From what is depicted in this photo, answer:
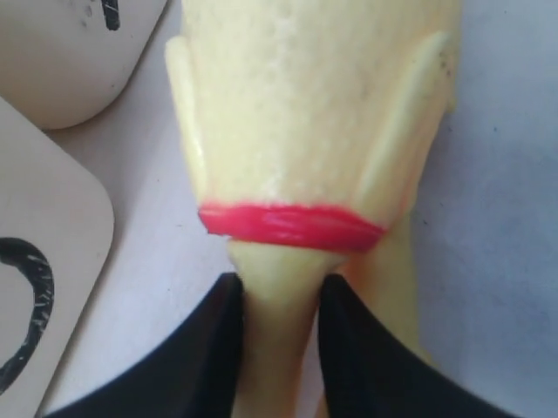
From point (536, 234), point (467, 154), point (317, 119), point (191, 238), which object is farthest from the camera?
point (191, 238)

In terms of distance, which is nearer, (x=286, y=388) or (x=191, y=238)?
(x=286, y=388)

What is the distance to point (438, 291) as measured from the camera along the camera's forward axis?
6.54 inches

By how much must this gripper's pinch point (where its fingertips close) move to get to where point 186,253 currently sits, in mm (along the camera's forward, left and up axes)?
(89, 46, 1)

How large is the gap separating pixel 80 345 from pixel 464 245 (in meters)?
0.177

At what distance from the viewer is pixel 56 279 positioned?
18.6cm

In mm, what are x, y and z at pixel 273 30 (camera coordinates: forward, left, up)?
(92, 1, 34)

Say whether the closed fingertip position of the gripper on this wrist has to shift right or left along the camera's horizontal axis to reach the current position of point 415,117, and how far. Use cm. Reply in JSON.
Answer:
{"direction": "right", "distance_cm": 3.0}

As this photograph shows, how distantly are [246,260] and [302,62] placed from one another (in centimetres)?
4.8

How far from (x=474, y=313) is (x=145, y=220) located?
160 millimetres

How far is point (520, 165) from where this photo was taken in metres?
0.180

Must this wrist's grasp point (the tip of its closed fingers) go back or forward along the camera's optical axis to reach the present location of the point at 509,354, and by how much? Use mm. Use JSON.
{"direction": "forward", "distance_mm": 30}

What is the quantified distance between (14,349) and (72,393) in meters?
0.037

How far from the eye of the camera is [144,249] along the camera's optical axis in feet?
0.715

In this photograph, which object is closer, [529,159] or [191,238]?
[529,159]

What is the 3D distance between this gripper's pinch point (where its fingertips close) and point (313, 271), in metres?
0.023

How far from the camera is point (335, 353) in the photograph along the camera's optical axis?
0.094 m

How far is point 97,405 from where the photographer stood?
0.198 feet

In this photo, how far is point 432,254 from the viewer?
17.3 cm

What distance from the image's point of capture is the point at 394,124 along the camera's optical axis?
99mm

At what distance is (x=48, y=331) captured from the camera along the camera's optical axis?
0.186 m

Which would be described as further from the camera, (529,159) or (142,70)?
(142,70)

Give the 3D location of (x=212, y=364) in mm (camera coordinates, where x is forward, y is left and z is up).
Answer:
(76, 12, -31)

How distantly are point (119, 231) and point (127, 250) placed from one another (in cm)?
1.3

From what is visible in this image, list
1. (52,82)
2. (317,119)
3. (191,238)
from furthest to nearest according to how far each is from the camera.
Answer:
(52,82) > (191,238) > (317,119)

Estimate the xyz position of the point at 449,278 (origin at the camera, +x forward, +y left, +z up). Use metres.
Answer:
(0.167, -0.066, -0.034)

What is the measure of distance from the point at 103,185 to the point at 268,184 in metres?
0.180
